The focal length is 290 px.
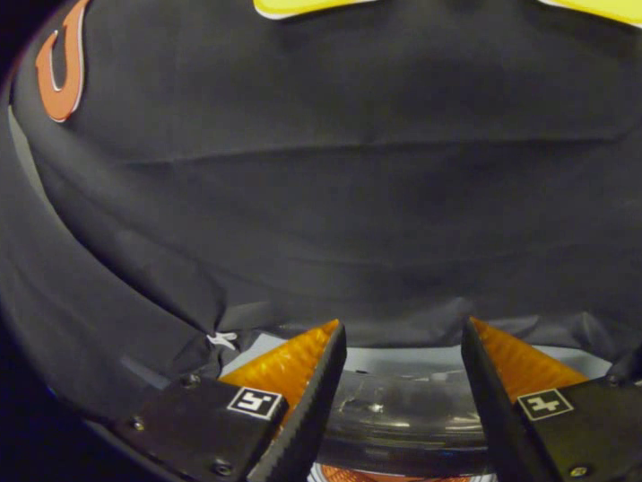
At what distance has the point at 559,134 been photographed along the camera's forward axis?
0.647ft

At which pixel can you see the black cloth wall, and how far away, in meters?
(403, 181), 0.317 meters

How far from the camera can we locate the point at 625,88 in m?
0.115

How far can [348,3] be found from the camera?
145 mm

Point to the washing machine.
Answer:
(403, 415)

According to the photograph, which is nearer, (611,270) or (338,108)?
(338,108)

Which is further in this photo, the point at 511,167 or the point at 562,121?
the point at 511,167

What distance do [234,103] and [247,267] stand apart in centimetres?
48.6

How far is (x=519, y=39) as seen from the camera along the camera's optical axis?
0.429ft

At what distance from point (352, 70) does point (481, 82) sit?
0.113 meters

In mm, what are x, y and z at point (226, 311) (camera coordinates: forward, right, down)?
(1079, -393, 316)

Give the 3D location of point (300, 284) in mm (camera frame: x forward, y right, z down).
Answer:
(694, -52, 118)

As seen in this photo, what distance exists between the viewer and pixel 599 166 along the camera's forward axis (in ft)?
0.690

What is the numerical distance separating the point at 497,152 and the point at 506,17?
16.5 centimetres

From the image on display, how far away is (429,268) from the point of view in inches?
19.78

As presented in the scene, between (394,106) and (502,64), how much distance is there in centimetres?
10.8

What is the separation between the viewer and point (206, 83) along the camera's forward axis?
0.246 m

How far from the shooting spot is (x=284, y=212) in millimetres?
429

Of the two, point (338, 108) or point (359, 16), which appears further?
point (338, 108)
